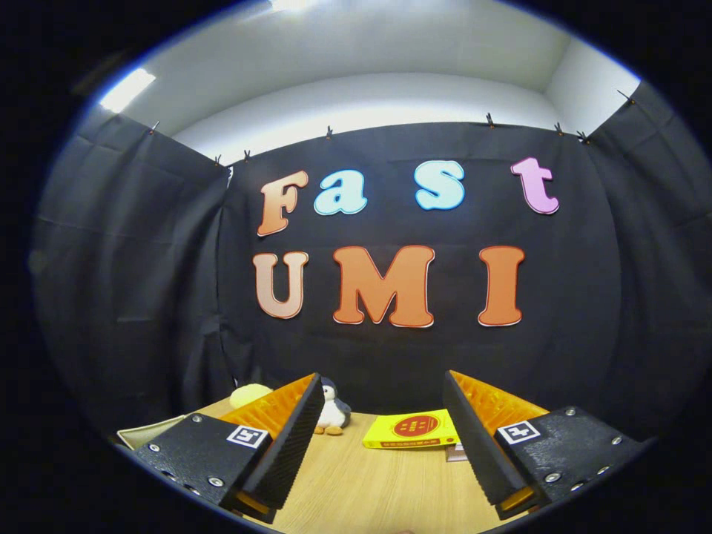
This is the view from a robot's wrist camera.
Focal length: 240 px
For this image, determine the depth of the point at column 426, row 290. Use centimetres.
75.2 centimetres
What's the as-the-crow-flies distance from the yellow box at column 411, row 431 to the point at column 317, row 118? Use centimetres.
171.7 centimetres
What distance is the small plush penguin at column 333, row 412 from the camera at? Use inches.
22.9 inches
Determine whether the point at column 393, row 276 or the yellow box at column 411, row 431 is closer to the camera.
the yellow box at column 411, row 431
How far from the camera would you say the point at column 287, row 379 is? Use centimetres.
92.9 centimetres
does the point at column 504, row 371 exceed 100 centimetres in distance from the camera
nope
